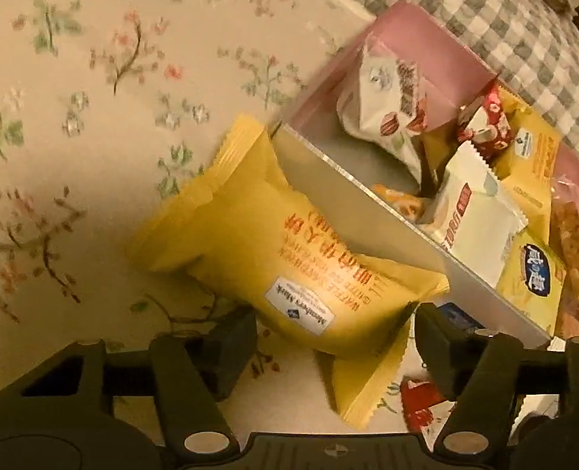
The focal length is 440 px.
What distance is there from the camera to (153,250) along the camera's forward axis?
0.157m

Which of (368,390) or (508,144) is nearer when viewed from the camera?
(368,390)

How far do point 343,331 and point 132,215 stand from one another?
9.5 centimetres

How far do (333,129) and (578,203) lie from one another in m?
0.169

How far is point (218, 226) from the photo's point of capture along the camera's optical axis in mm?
151

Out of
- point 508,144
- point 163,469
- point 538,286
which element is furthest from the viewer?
point 508,144

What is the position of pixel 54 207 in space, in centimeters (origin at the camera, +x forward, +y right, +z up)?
(15.9, -9.4, 1.0)

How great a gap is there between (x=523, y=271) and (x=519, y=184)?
58 millimetres

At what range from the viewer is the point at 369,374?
165mm

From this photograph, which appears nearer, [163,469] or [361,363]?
[163,469]

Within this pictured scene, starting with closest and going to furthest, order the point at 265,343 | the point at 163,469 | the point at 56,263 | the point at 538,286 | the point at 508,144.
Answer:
the point at 163,469 → the point at 56,263 → the point at 265,343 → the point at 538,286 → the point at 508,144

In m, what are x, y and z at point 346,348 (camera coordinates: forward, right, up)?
(0.159, 0.020, -0.042)

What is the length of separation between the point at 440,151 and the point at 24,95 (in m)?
0.219

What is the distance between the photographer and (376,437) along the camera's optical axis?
0.063m

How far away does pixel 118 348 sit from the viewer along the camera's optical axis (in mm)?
150

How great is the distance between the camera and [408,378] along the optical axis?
0.652ft

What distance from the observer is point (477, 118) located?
233mm

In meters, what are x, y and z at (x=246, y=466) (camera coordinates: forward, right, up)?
(0.058, -0.007, -0.034)

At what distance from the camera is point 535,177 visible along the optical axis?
246 mm

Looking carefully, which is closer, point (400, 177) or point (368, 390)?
point (368, 390)

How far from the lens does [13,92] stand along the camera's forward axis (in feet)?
0.543

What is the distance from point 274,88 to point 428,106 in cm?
12.8

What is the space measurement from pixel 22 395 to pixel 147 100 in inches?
6.31
